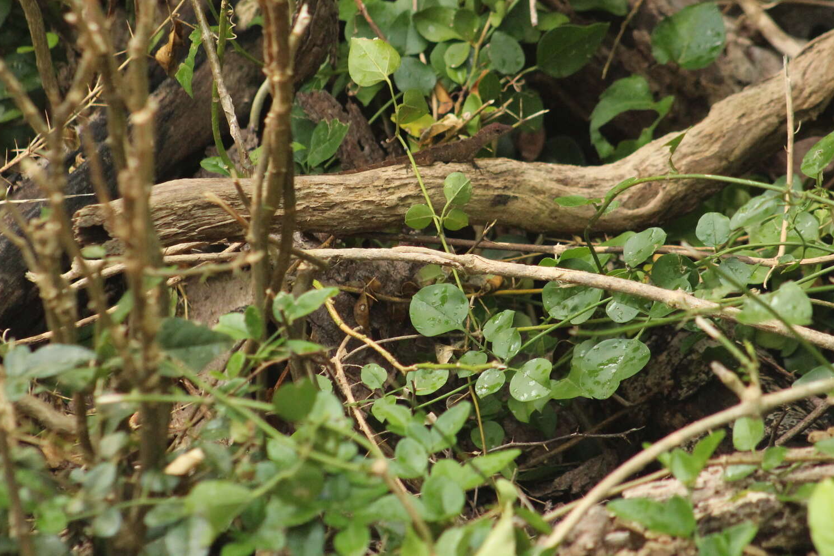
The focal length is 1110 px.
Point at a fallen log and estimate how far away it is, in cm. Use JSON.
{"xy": [545, 182], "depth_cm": 53.4}
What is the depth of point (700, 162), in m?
0.55
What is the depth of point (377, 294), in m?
0.51
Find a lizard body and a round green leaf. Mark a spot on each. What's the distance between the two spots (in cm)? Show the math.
Lizard body: at (443, 151), depth ~ 52.3 cm
Round green leaf: at (607, 365), depth ~ 44.8 cm
Gap in the image plane ~ 11.0 cm
Depth gap = 52.3 - 44.8 = 7.5 cm
Total distance = sqrt(gap in the image plane**2 + depth gap**2) = sqrt(11.0**2 + 7.5**2) = 13.3 cm
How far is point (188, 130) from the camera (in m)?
0.58
